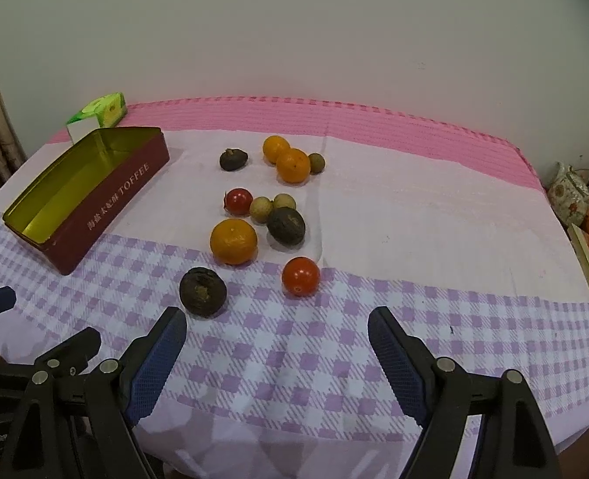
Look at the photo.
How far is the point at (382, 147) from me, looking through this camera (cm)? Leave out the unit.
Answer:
38.6
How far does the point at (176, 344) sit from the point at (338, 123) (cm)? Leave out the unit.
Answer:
43.2
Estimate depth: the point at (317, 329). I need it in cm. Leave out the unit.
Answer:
19.8
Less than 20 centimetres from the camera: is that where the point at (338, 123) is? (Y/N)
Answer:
N
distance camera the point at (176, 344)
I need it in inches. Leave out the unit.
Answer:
3.8
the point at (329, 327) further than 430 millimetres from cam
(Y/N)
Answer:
N
